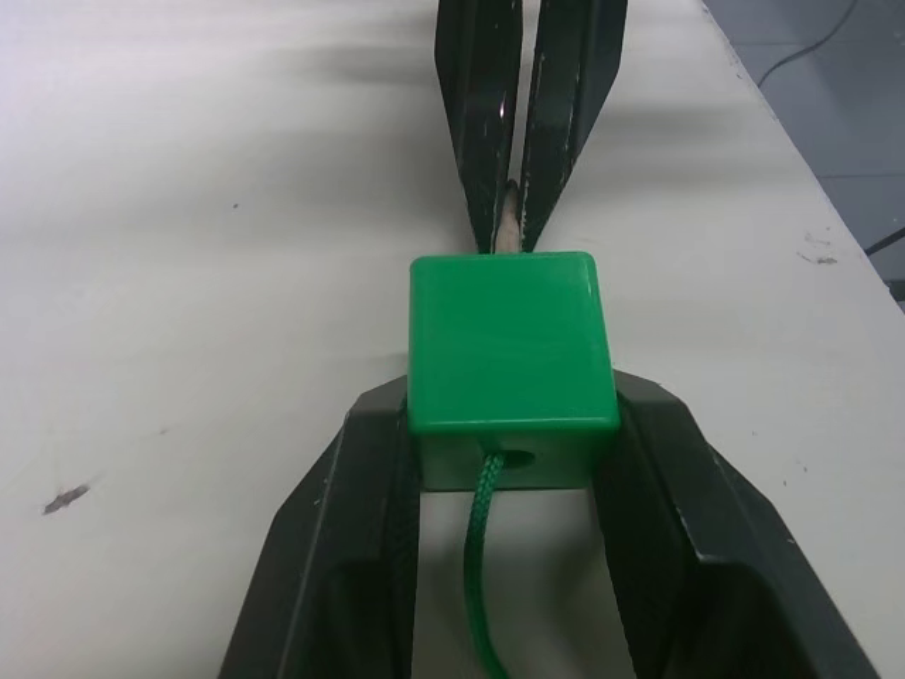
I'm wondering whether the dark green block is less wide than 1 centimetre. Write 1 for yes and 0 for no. 0
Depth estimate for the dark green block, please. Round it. roughly 8 centimetres
